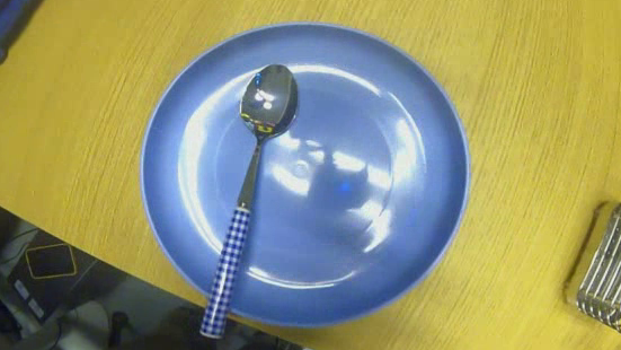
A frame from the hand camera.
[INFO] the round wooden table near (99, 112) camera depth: 10.3 inches
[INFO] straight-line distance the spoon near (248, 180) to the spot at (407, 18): 7.2 inches
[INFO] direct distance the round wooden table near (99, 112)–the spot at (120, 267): 5.7 inches
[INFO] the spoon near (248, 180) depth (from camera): 9.3 inches
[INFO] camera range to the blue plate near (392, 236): 9.2 inches
